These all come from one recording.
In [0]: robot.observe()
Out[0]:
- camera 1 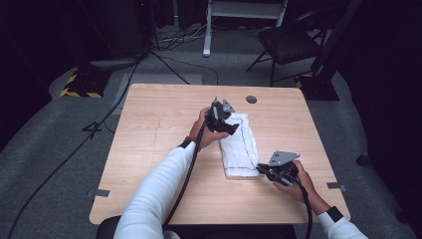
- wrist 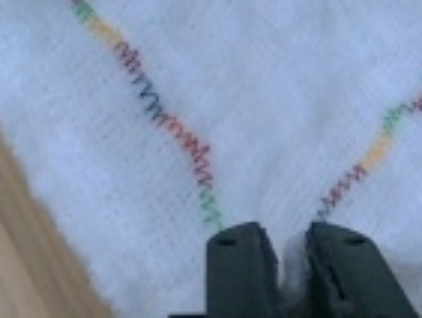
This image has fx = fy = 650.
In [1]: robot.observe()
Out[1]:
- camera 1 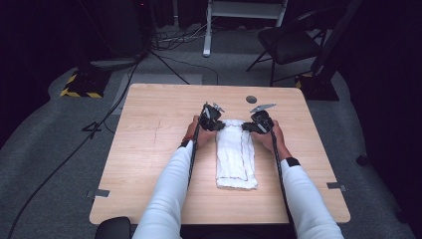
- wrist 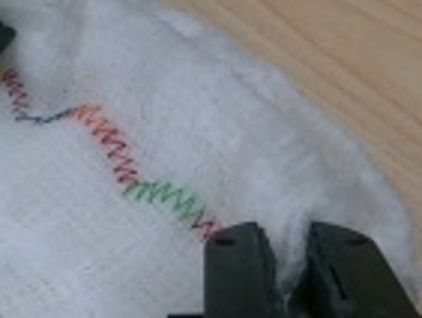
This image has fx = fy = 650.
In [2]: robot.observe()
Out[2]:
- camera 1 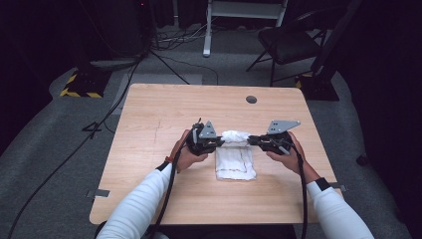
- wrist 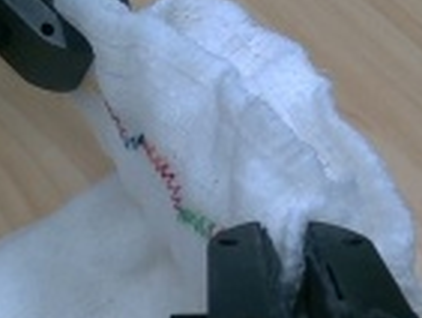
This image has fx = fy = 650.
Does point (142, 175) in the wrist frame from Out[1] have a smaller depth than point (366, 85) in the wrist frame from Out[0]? yes
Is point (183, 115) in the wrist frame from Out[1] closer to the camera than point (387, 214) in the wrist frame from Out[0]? yes
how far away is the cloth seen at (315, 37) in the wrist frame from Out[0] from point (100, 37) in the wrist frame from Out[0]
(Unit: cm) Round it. 5 cm
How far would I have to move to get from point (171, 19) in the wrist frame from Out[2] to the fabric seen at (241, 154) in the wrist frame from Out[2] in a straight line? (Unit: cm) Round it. 5 cm
